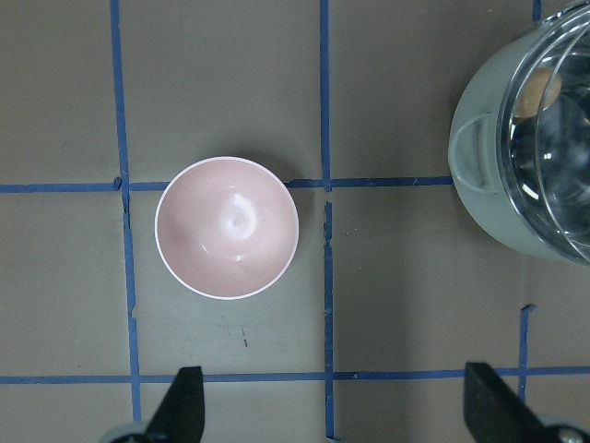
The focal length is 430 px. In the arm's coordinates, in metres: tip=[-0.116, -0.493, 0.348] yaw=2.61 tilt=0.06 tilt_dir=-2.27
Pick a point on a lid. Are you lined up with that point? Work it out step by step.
Lid: at (544, 148)
Spot straight below the gripper: (307, 256)
Error right in the picture ≈ 0.258 m
Error up in the picture ≈ 0.118 m
Picture right, in the arm's axes = (cos(yaw), sin(yaw)) = (cos(2.61), sin(2.61)) = (-0.862, 0.507)
Picture up, in the arm's axes = (-sin(yaw), cos(yaw)) = (-0.507, -0.862)
Move = error right × picture right + error up × picture up = 0.258 × (-0.862, 0.507) + 0.118 × (-0.507, -0.862) = (-0.282, 0.029) m
Target = tip + move = (-0.116, -0.493) + (-0.282, 0.029) = (-0.398, -0.464) m
Distance to move = √((-0.282)² + 0.029²) = 0.283 m
Lined up (within 0.02 m)? 0.283 ≥ 0.02, so no
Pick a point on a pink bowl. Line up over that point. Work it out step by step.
Pink bowl: at (228, 221)
Spot straight below the gripper: (307, 256)
Error right in the picture ≈ -0.092 m
Error up in the picture ≈ 0.044 m
Picture right, in the arm's axes = (cos(yaw), sin(yaw)) = (cos(2.61), sin(2.61)) = (-0.862, 0.507)
Picture up, in the arm's axes = (-sin(yaw), cos(yaw)) = (-0.507, -0.862)
Move = error right × picture right + error up × picture up = -0.092 × (-0.862, 0.507) + 0.044 × (-0.507, -0.862) = (0.057, -0.085) m
Target = tip + move = (-0.116, -0.493) + (0.057, -0.085) = (-0.059, -0.578) m
Distance to move = √(0.057² + (-0.085)²) = 0.102 m
Lined up to begin with (within 0.02 m)? 0.102 ≥ 0.02, so no
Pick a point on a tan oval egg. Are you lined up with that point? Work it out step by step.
Tan oval egg: at (531, 94)
Spot straight below the gripper: (307, 256)
Error right in the picture ≈ 0.226 m
Error up in the picture ≈ 0.169 m
Picture right, in the arm's axes = (cos(yaw), sin(yaw)) = (cos(2.61), sin(2.61)) = (-0.862, 0.507)
Picture up, in the arm's axes = (-sin(yaw), cos(yaw)) = (-0.507, -0.862)
Move = error right × picture right + error up × picture up = 0.226 × (-0.862, 0.507) + 0.169 × (-0.507, -0.862) = (-0.280, -0.031) m
Target = tip + move = (-0.116, -0.493) + (-0.280, -0.031) = (-0.396, -0.524) m
Distance to move = √((-0.280)² + (-0.031)²) = 0.282 m
Lined up (within 0.02 m)? 0.282 ≥ 0.02, so no
